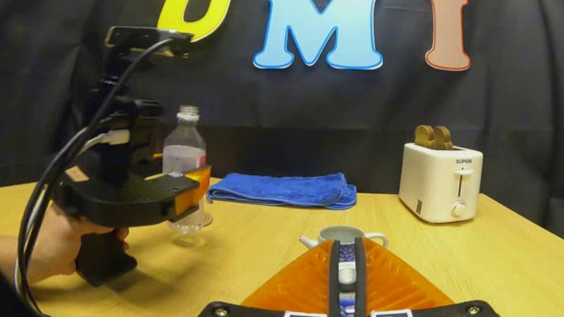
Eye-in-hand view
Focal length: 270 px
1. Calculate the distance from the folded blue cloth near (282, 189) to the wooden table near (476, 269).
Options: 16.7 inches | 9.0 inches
16.7 inches
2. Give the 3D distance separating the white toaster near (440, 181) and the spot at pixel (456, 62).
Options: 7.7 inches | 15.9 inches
15.9 inches
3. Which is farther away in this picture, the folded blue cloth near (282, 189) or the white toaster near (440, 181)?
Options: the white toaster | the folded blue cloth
the folded blue cloth
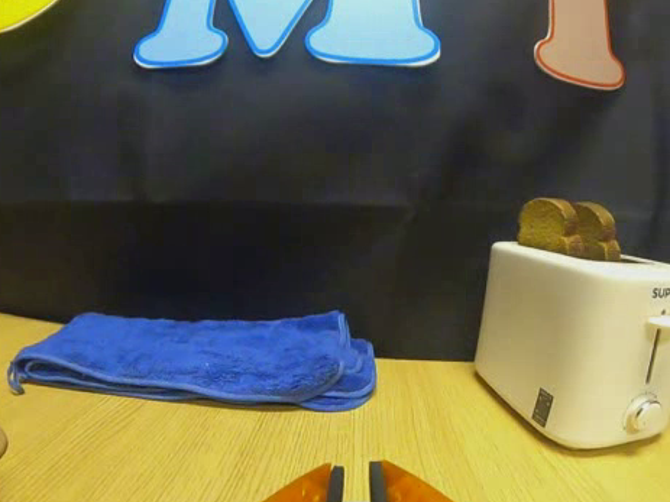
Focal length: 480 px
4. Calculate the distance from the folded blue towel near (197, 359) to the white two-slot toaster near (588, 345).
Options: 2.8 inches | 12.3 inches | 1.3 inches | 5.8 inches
12.3 inches
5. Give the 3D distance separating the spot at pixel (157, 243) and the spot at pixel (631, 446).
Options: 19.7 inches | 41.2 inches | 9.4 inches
19.7 inches
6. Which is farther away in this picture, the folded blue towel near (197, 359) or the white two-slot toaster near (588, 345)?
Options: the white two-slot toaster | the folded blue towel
the folded blue towel
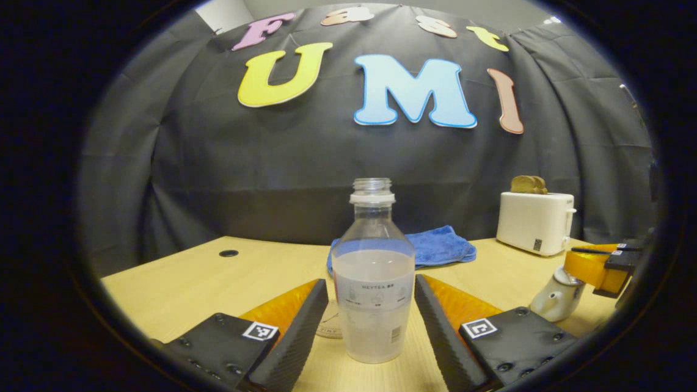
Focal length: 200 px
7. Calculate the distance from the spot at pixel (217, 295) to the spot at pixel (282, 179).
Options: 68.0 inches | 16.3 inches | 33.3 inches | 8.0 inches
16.3 inches
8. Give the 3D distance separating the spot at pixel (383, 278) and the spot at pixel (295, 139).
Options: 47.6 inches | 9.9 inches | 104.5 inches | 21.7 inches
21.7 inches
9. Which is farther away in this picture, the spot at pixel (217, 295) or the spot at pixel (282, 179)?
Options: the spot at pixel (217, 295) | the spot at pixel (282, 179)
the spot at pixel (282, 179)
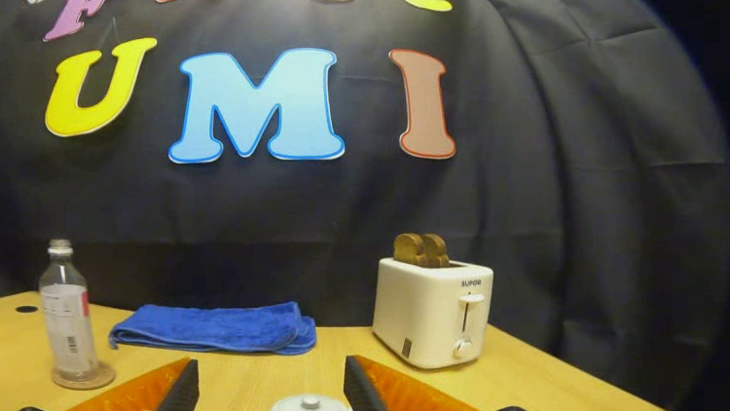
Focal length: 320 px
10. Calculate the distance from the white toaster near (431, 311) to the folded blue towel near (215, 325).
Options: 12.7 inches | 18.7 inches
12.7 inches
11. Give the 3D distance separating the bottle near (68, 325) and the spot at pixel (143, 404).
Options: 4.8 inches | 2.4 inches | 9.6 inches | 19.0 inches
9.6 inches
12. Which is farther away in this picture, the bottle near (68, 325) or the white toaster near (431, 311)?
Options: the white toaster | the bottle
the white toaster
